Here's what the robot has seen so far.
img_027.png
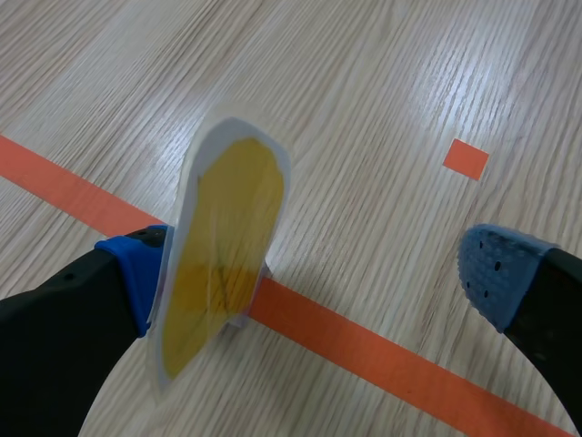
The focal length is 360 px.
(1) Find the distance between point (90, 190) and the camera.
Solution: 19.4 centimeters
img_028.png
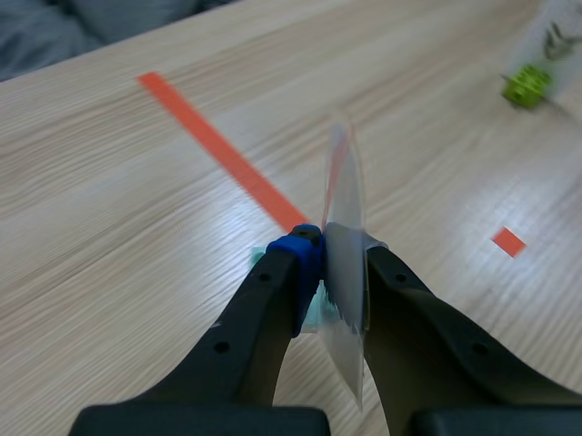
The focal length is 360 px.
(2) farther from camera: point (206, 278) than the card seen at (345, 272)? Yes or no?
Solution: Yes
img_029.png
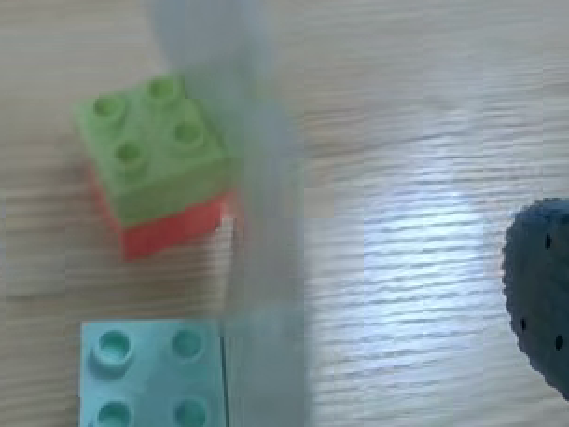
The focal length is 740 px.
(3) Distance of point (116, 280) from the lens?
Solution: 22.8 centimeters
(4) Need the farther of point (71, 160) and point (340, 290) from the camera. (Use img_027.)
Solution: Point (71, 160)
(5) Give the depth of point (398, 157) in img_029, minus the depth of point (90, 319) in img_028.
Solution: 4.1 centimeters
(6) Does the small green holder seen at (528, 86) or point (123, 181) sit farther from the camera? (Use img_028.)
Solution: The small green holder seen at (528, 86)
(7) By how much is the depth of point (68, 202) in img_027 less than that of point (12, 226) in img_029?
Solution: 4.2 centimeters
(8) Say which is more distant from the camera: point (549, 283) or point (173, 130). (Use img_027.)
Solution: Point (173, 130)
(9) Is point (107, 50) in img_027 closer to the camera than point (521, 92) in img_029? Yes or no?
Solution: Yes
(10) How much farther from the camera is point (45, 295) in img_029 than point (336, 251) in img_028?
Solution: 11.2 centimeters
